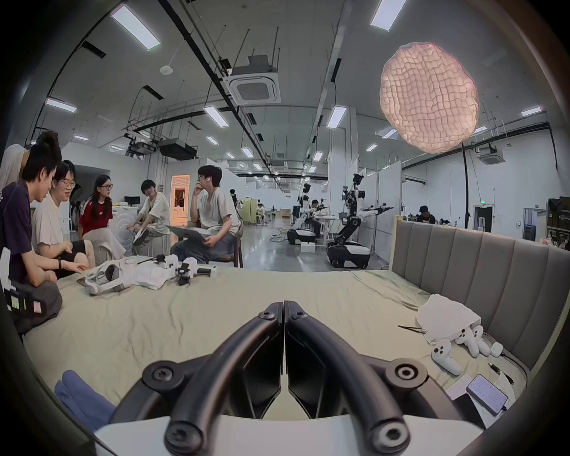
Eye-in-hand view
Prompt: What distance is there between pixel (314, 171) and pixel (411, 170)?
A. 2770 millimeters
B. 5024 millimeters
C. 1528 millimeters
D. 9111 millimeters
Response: B

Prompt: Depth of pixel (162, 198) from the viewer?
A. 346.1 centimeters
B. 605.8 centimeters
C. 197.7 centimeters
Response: C

